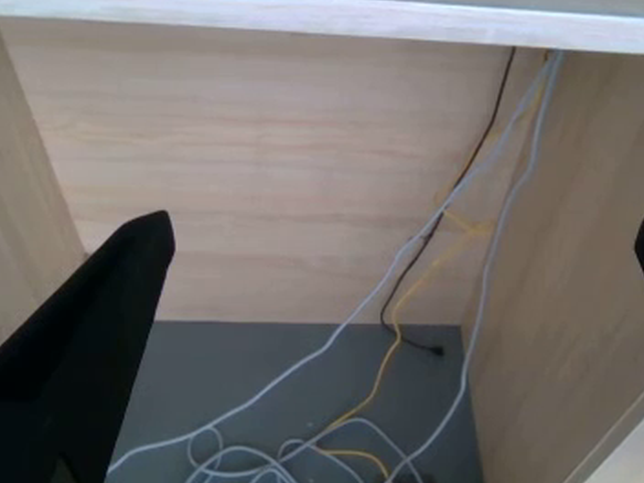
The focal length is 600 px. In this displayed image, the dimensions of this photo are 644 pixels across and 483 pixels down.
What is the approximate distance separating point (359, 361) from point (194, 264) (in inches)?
14.48

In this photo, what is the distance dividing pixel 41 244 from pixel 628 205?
0.810 metres

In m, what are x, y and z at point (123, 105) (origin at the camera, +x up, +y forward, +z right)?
(0.192, 0.896, -0.279)

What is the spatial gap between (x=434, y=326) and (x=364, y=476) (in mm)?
341

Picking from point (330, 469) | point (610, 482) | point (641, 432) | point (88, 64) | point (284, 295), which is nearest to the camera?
point (641, 432)

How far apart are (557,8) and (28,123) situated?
32.14 inches

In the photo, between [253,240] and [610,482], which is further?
[253,240]

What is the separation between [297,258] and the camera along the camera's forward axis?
44.19 inches

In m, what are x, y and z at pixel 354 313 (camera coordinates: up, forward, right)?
(-0.149, 1.232, 0.068)

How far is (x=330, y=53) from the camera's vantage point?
0.830 metres

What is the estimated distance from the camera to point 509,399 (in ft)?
3.117

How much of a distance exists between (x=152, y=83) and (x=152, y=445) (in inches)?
24.75

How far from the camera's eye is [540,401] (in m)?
0.823

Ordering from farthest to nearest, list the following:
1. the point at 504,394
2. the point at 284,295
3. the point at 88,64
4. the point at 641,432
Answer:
the point at 284,295
the point at 504,394
the point at 88,64
the point at 641,432

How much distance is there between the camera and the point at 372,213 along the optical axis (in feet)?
3.400

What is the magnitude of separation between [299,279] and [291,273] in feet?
0.071

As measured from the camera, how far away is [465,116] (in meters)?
0.890

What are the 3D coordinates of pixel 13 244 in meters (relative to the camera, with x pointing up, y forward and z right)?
(-0.005, 0.868, -0.419)

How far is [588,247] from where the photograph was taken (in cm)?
70.1

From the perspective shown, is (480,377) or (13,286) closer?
(13,286)

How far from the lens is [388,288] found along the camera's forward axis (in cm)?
116.6

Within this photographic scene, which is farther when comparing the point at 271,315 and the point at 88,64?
the point at 271,315

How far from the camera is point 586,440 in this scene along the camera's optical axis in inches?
27.11
